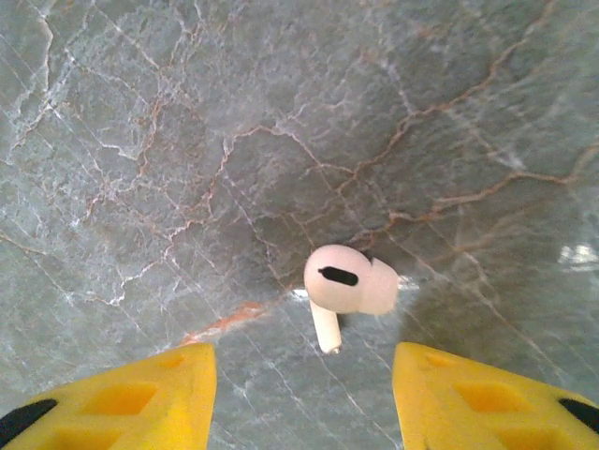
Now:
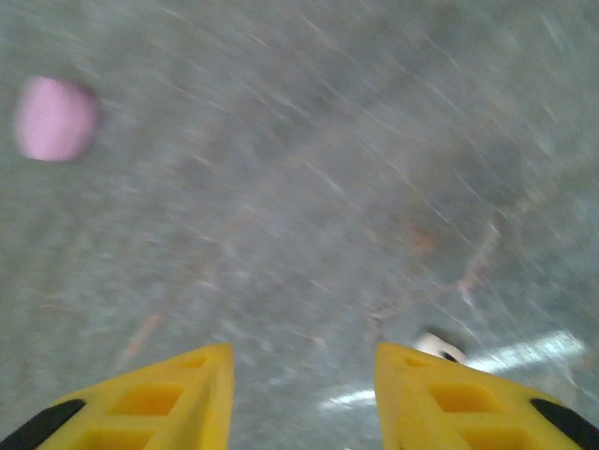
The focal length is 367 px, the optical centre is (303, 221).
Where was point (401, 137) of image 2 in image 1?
out of view
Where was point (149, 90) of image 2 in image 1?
out of view
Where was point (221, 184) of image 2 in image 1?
out of view
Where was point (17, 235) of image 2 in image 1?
out of view
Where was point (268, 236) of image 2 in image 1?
out of view
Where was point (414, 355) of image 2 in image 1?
on the gripper
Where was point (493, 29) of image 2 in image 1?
out of view
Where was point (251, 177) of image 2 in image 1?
out of view
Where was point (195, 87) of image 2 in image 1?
out of view
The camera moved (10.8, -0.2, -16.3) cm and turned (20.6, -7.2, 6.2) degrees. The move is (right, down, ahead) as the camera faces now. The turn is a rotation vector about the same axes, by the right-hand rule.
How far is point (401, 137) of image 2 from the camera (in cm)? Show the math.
In image 1: out of view, so can't triangulate
Depth ~ 17.0 cm
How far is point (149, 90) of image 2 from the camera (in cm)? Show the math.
In image 1: out of view, so can't triangulate
Depth ~ 23.4 cm
